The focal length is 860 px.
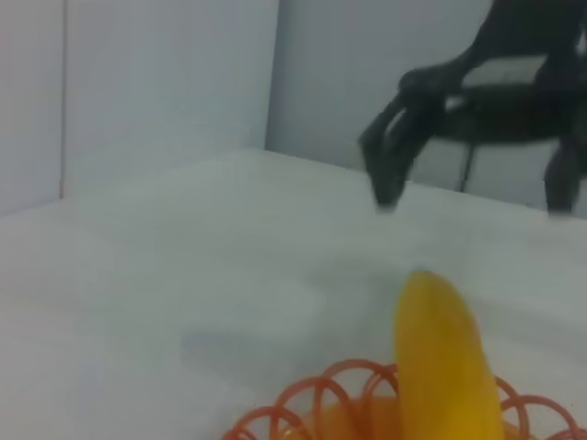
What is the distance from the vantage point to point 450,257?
0.733m

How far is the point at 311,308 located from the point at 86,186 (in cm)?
30.1

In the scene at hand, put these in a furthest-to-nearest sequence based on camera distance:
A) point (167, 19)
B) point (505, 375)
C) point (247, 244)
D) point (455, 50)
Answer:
point (455, 50) > point (167, 19) > point (247, 244) > point (505, 375)

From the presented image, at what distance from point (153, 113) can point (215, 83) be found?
122 mm

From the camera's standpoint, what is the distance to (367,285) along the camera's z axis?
25.65 inches

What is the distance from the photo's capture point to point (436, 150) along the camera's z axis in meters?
1.027

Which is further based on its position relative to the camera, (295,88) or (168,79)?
(295,88)

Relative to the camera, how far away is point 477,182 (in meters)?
1.017

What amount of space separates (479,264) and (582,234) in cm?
16.4

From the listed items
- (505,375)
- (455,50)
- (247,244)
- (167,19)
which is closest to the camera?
(505,375)

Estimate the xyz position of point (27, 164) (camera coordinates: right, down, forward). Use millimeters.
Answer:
(-225, -47, 720)

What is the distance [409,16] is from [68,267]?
55.8 centimetres

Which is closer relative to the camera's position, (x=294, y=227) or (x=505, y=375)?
(x=505, y=375)

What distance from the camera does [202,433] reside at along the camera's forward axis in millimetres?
429

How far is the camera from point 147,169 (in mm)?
881

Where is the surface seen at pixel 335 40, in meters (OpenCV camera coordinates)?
(0.050, -0.218, 1.059)

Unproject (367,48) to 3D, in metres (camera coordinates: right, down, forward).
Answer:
(0.088, -0.204, 1.042)

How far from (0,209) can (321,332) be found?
30.8cm

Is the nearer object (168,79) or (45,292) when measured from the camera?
(45,292)

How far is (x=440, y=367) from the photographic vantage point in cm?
39.3

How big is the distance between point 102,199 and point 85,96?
0.312ft

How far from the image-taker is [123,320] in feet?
1.787

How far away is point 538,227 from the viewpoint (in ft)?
2.766
